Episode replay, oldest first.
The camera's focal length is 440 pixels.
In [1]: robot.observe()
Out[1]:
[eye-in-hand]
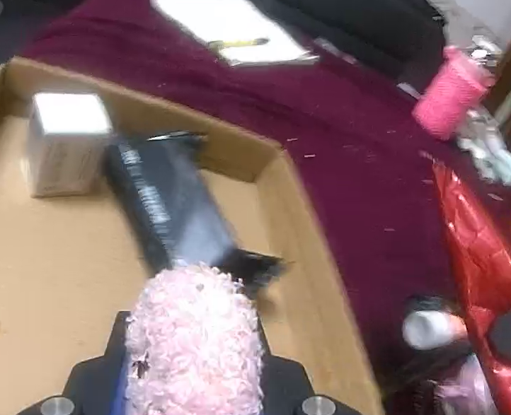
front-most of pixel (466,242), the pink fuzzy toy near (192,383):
The pink fuzzy toy near (192,383)
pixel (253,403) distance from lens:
0.082 m
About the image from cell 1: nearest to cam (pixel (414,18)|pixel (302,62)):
Pixel (302,62)
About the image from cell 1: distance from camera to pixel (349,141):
0.487 m
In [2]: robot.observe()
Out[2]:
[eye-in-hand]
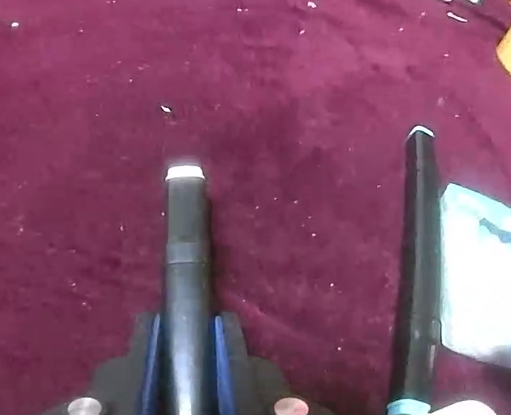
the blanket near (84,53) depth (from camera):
0.190 m
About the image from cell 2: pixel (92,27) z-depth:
0.204 m
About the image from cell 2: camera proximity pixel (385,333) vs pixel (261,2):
Pixel (385,333)
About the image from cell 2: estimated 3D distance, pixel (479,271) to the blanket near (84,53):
0.205 m
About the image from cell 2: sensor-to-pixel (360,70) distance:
0.255 m
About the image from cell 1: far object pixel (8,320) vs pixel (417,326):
Pixel (417,326)
